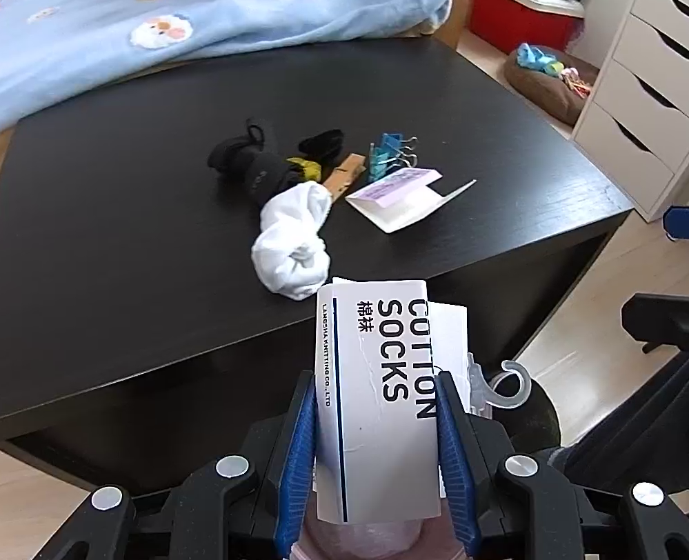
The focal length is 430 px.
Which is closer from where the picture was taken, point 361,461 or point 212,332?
point 361,461

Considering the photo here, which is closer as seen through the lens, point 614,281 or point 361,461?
point 361,461

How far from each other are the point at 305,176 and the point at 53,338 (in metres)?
0.211

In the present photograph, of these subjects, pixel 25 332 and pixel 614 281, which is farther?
pixel 614 281

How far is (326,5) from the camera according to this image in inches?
19.48

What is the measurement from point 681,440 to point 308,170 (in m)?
0.358

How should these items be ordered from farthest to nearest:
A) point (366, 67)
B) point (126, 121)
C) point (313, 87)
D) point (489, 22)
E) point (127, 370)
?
point (489, 22), point (366, 67), point (313, 87), point (126, 121), point (127, 370)

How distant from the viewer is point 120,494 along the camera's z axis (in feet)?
0.222

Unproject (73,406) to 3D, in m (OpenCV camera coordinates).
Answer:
(-0.167, 0.076, 0.212)

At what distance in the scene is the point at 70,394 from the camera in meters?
0.207

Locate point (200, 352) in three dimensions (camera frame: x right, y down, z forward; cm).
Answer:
(-8.3, 4.1, 23.2)

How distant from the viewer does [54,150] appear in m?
0.345

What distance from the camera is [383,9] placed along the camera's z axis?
0.490 metres

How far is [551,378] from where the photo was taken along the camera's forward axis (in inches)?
25.71

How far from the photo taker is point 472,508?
6.8cm

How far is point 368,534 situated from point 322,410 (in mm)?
455

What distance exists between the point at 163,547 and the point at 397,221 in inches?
10.19

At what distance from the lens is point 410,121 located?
390 mm

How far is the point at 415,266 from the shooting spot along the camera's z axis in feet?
0.920

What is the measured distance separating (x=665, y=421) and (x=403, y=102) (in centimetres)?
38.9

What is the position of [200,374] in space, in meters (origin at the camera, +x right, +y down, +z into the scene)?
(-0.088, 0.057, 0.243)

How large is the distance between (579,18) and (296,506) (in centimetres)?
195.1

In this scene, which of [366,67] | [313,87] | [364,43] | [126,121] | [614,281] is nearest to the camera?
[126,121]
